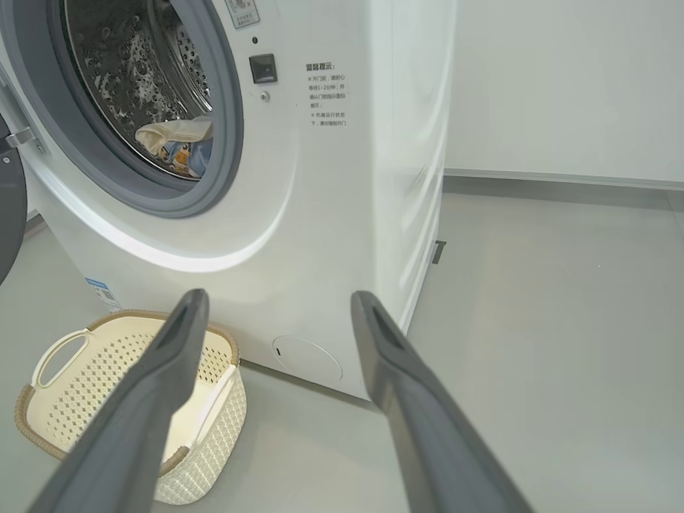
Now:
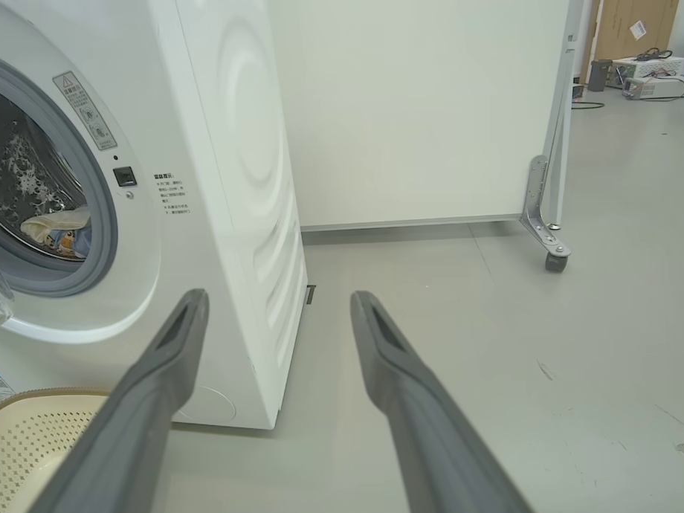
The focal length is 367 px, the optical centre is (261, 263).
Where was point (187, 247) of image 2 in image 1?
[331, 174]
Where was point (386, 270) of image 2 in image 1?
[541, 236]
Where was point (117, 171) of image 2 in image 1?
[254, 60]
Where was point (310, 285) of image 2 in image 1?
[439, 241]
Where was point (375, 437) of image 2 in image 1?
[509, 439]
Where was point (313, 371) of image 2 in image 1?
[434, 343]
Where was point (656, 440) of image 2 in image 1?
out of view
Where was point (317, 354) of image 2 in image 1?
[440, 324]
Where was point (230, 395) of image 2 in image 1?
[341, 357]
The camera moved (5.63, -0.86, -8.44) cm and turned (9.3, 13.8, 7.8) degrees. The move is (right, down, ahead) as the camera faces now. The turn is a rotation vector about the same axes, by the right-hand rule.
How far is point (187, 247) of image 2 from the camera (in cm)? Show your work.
In image 1: (331, 174)
Lens distortion: small
Corrected for the turn = (331, 174) rotated by (-9.3, -13.8, -7.8) degrees = (233, 234)
Disparity in x = 233 - 187 = 46 px
Pixels from centre = 233 - 261 = -28 px
Depth = (focal length * move right - pixels from centre * move ahead) / disparity = (367 * 5.63 - (-28) * (-8.44)) / 46 = (2066.21 - 236.32) / 46 = 1829.89 / 46 = 39.8 cm
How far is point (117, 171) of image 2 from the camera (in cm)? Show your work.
In image 1: (254, 60)
Lens distortion: small
Corrected for the turn = (254, 60) rotated by (-9.3, -13.8, -7.8) degrees = (144, 134)
Disparity in y = 134 - 171 = -37 px
Pixels from centre = 134 - 263 = -129 px
Depth = (focal length * move down - pixels from centre * move ahead) / disparity = (367 * (-0.86) - (-129) * (-8.44)) / (-37) = (-315.62 - 1088.76) / (-37) = -1404.38 / (-37) = 38.0 cm
